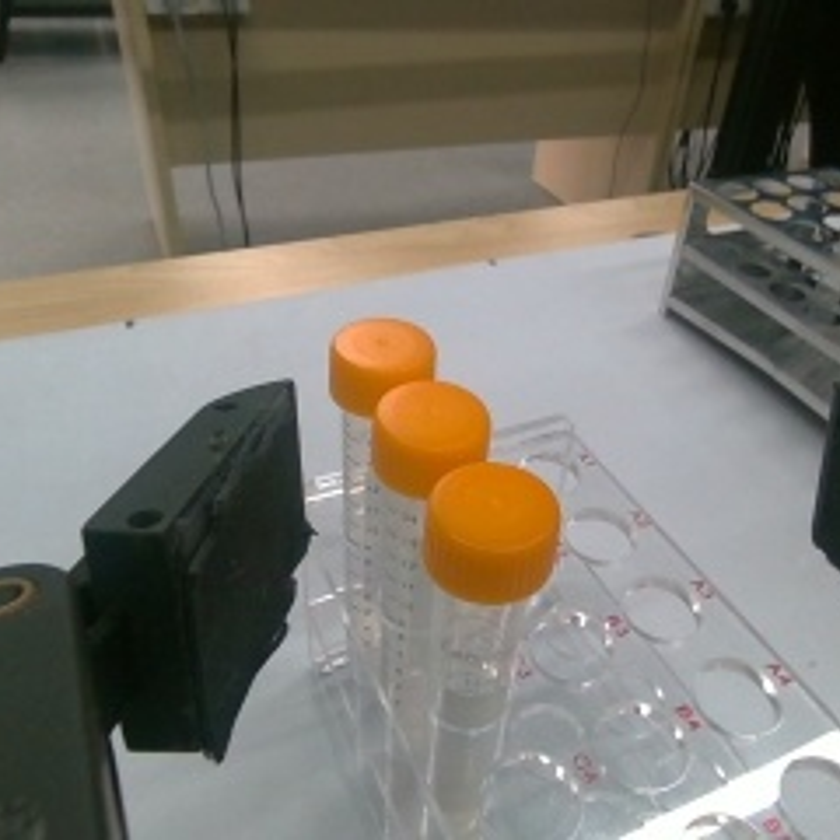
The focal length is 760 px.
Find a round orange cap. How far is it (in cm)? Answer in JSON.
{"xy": [435, 428], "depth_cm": 12.9}
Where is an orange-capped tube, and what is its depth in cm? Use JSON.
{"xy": [491, 509], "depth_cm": 11.5}
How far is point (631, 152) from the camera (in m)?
1.779
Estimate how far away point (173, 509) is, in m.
0.071
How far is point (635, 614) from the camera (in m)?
0.169
